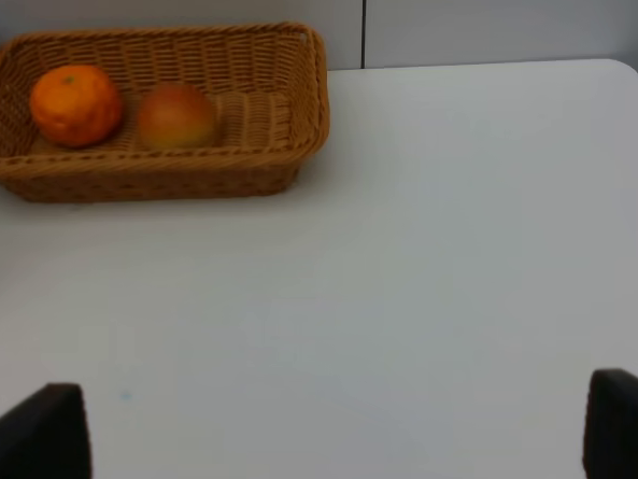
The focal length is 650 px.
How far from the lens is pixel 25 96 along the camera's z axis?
1.857 ft

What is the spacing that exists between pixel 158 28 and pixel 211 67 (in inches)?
2.14

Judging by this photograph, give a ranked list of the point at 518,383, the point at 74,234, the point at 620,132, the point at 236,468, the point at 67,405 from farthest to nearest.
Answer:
the point at 620,132 → the point at 74,234 → the point at 518,383 → the point at 236,468 → the point at 67,405

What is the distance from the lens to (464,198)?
0.516 metres

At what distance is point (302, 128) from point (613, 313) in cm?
27.1

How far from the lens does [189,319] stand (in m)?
0.443

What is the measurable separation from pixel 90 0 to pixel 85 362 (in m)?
0.335

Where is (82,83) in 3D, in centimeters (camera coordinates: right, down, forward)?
(-19.2, -12.6, 52.9)

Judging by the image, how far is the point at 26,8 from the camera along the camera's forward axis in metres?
0.582

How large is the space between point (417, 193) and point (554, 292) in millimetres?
132

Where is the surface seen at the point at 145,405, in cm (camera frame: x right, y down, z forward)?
(-10.7, 10.2, 40.0)

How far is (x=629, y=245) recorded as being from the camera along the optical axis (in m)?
0.477

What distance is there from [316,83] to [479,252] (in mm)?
187

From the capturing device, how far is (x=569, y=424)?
384 mm

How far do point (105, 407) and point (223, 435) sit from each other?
0.077m

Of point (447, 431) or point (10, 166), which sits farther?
point (10, 166)

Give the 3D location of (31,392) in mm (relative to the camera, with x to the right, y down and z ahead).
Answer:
(-180, 96, 409)

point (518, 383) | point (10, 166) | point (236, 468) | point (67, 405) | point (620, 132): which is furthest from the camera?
point (620, 132)

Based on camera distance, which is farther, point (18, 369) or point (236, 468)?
point (18, 369)

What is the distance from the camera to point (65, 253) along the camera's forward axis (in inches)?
19.21

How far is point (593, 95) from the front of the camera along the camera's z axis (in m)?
0.603

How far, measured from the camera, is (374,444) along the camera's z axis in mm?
379

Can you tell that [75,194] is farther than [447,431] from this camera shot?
Yes
